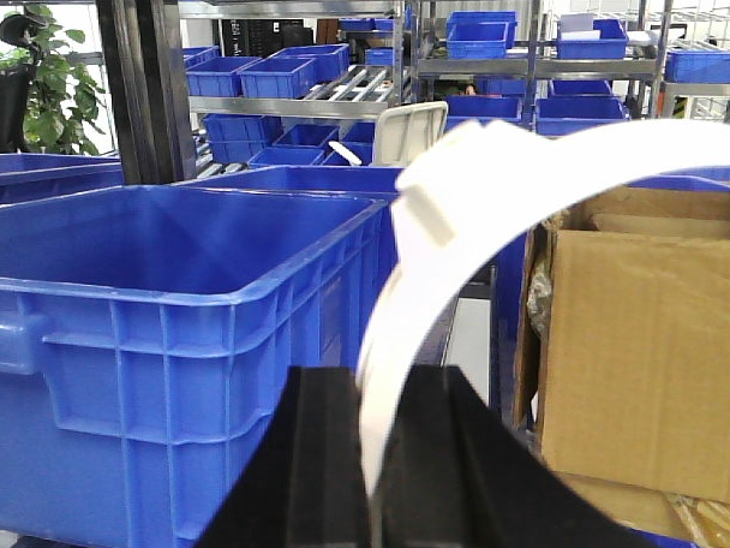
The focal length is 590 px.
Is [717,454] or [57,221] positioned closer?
[717,454]

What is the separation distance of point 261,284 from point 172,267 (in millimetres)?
468

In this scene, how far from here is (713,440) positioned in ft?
1.14

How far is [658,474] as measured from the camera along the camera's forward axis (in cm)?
36.3

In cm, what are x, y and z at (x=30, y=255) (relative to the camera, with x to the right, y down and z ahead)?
(-31.1, -1.8, 56.2)

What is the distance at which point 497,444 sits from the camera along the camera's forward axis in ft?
0.29

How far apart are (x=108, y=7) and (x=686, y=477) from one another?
952 mm

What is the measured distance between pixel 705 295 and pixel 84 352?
33.5 centimetres

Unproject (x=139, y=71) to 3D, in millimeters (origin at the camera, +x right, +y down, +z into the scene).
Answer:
(-358, -323, 946)

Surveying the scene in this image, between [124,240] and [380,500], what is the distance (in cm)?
67.5

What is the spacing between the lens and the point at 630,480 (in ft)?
1.21

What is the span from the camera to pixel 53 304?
0.30 m

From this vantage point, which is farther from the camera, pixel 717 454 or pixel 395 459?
pixel 717 454

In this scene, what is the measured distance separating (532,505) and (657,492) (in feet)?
1.15

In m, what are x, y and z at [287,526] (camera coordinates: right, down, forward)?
(-0.009, 0.031, 0.074)

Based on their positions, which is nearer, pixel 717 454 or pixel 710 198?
pixel 717 454

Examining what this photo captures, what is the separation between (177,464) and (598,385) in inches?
9.68

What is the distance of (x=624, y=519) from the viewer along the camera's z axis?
0.39 metres

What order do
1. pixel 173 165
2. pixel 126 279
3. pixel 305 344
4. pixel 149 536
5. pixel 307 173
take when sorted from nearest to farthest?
pixel 149 536 < pixel 305 344 < pixel 126 279 < pixel 173 165 < pixel 307 173

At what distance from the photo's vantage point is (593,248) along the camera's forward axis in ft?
1.14

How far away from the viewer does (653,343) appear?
1.142 feet

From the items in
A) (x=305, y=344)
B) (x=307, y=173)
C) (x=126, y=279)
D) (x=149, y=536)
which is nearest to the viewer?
(x=149, y=536)

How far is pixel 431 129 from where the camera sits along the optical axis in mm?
2316
